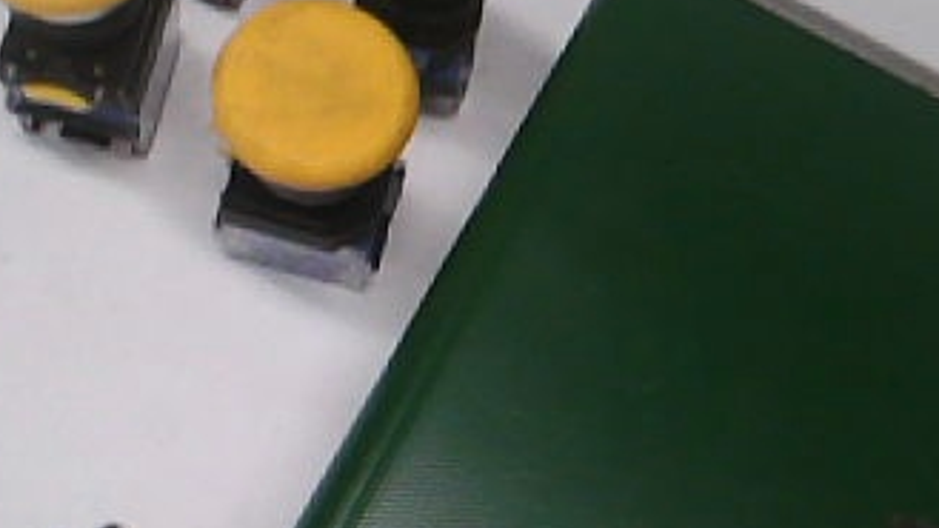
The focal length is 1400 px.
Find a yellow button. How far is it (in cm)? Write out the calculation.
Location: (312, 81)
Endpoints: (215, 95), (418, 95)
Apparent span = 418 - 215 = 203 px
Actual span ≈ 3.7 cm
Distance from the camera = focal length × actual span / apparent span = 1400 × 3.7 / 203 = 25.5 cm
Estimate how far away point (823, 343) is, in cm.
26.4
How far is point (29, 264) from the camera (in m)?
0.315
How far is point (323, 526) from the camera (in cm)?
24.1
